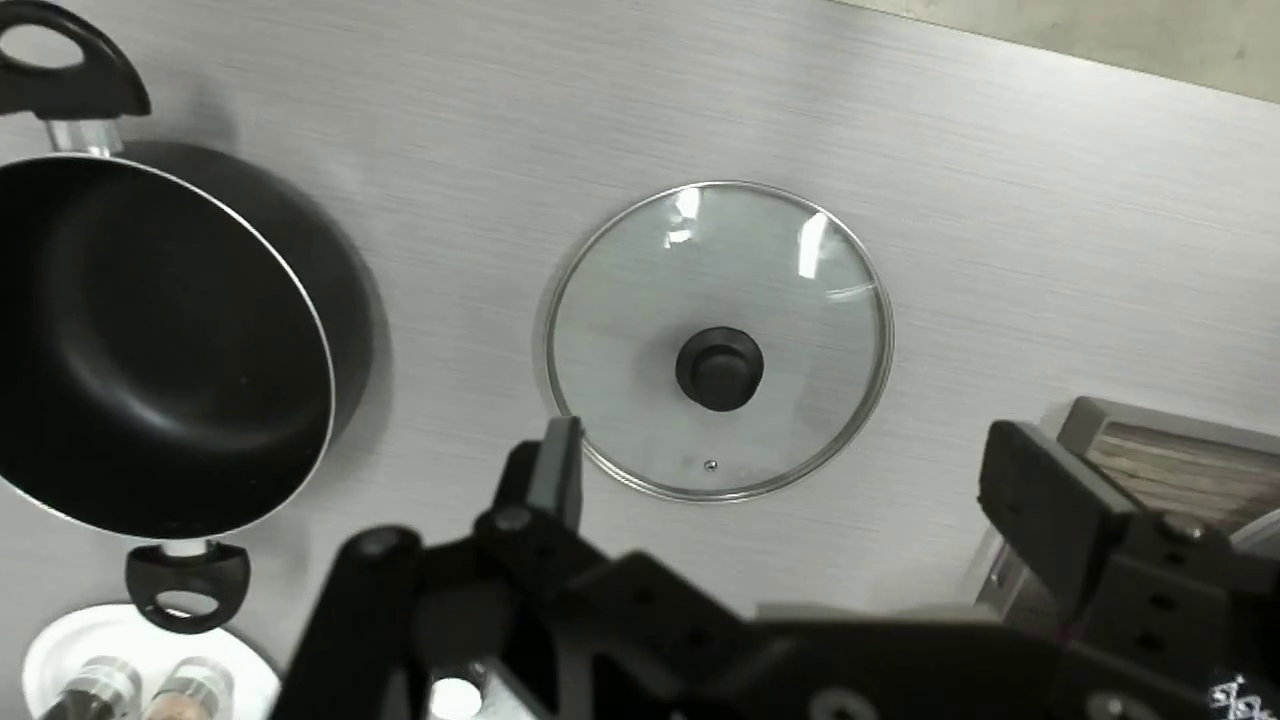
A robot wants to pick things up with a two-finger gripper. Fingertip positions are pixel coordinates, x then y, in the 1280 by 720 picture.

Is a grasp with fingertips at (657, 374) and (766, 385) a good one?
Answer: Yes

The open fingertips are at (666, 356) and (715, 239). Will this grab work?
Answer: No

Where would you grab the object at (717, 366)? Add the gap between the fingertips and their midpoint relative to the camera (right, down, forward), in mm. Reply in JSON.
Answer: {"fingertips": [[660, 373], [773, 345]], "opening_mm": 80, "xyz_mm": [52, -3, 512]}

